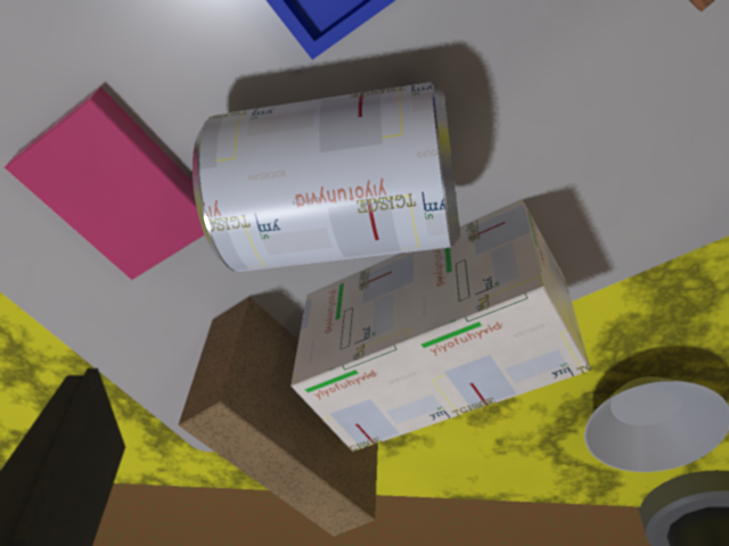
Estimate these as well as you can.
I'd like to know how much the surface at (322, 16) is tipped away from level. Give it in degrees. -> About 0°.
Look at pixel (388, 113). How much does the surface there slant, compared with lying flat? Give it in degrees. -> About 71°.
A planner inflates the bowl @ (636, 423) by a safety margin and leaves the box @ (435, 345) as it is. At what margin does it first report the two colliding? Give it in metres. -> About 0.074 m.
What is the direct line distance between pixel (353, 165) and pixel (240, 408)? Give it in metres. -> About 0.151 m.
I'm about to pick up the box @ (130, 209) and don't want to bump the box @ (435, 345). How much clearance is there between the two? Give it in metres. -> About 0.072 m.
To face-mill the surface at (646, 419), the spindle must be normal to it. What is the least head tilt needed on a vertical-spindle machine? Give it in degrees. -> About 1°.
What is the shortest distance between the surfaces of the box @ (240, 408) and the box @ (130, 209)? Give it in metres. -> About 0.053 m.
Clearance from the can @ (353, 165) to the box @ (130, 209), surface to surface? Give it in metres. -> About 0.017 m.
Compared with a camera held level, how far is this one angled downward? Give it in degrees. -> About 52°.
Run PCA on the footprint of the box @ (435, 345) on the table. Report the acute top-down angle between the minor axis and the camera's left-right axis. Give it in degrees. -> About 56°.
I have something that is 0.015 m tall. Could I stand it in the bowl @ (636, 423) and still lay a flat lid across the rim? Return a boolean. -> True
